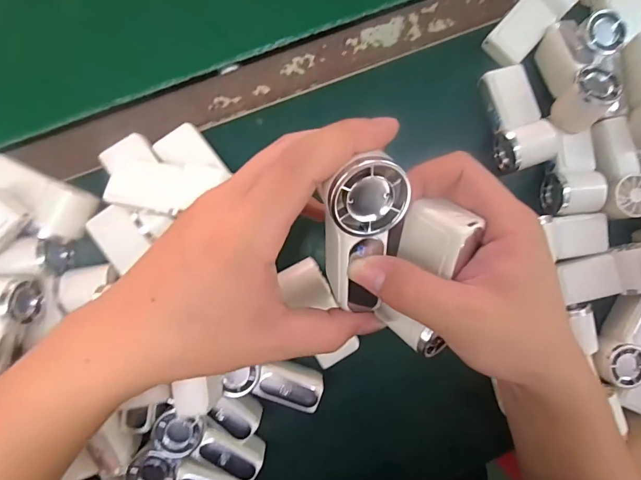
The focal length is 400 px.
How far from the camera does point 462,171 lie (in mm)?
204

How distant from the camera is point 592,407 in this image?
0.704 ft

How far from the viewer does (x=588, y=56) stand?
0.344 meters

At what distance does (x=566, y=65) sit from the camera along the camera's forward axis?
1.069 feet

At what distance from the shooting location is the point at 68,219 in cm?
35.8

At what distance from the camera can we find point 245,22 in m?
0.593

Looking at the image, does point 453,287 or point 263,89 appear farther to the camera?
point 263,89

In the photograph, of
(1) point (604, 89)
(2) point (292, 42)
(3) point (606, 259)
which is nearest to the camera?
(1) point (604, 89)

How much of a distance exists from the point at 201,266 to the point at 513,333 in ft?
0.514

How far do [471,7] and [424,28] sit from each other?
0.162 ft

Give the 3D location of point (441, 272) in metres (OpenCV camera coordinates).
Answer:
(0.065, 0.017, 0.210)

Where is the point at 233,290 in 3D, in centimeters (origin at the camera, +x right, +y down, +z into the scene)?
(-3.9, 2.3, 19.0)

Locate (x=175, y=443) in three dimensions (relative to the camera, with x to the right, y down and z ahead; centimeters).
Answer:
(-11.7, 16.6, 34.2)

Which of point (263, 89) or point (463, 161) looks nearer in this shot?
point (463, 161)

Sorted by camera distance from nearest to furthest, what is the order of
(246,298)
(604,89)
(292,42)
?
1. (246,298)
2. (604,89)
3. (292,42)

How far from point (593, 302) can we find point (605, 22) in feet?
0.815

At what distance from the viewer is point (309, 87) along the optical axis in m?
0.381

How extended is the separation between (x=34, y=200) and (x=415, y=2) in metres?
0.381

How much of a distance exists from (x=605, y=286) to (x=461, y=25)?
0.279 meters

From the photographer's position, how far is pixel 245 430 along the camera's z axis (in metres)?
0.347

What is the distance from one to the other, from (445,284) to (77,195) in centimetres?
31.8

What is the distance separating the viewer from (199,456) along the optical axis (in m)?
0.344
